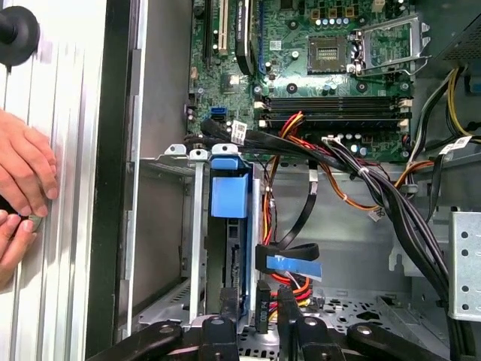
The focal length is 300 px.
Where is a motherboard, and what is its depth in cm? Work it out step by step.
Position in the image: (271, 59)
Endpoints: (190, 71), (411, 81)
Span in pixels = √((411 − 190)² + (81 − 71)²) = 221 px
Actual span ≈ 24.3 cm
Depth = focal length × actual span ÷ span in pixels = 300 × 24.3 ÷ 221 = 33.0 cm
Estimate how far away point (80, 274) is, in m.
0.380
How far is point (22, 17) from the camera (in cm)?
40.9
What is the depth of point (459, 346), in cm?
18.2
